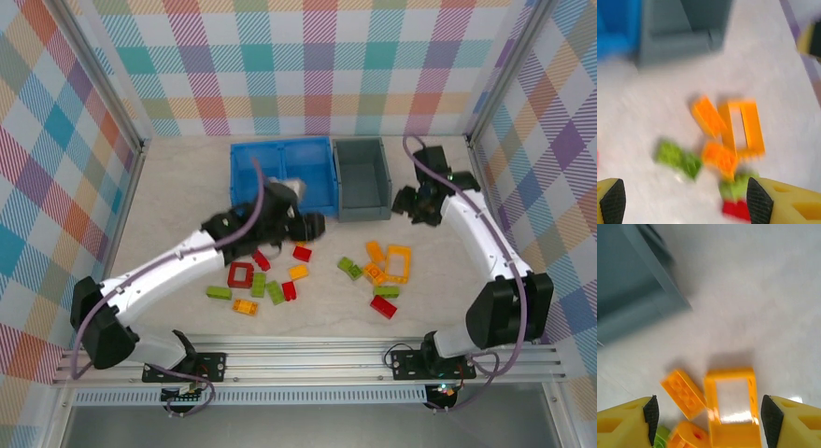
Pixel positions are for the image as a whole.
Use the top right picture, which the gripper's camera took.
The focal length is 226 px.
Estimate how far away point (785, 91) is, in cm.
50.9
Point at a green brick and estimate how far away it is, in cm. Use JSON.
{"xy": [679, 158], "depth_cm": 32.2}
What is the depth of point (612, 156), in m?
0.30
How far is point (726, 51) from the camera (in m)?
0.45
